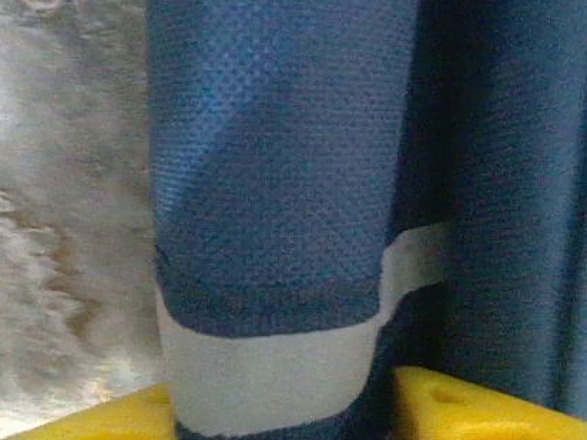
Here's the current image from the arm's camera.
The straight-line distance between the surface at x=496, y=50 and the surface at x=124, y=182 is 61 millimetres.
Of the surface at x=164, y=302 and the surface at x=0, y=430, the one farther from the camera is the surface at x=0, y=430.
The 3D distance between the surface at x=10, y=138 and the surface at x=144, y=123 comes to 20 millimetres.
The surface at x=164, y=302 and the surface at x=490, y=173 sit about 48 millimetres from each other.
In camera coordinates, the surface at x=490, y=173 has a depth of 78 millimetres.
